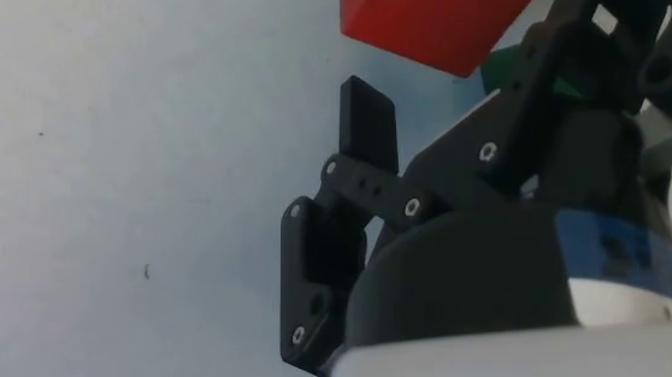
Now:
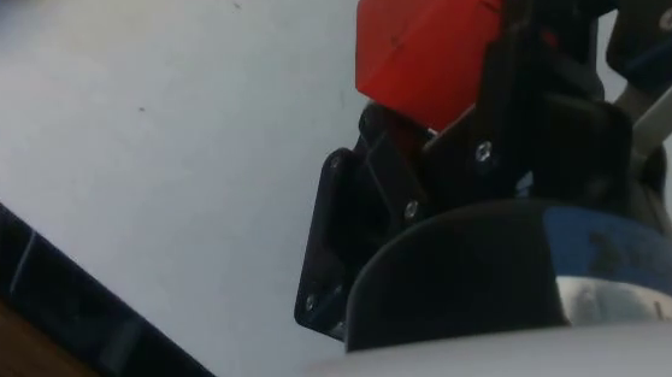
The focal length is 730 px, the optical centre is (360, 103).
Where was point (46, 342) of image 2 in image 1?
out of view
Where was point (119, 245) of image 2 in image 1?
out of view
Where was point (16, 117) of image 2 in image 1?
out of view
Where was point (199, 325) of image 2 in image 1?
out of view
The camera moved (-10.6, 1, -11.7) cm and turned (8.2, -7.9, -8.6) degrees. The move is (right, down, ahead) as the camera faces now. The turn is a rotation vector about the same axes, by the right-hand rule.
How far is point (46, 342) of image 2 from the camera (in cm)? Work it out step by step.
Same point in image 1: out of view, so can't triangulate
Depth by eye ≈ 76.4 cm
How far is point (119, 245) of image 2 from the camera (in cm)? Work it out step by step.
Same point in image 1: out of view, so can't triangulate
Depth by eye ≈ 57.4 cm
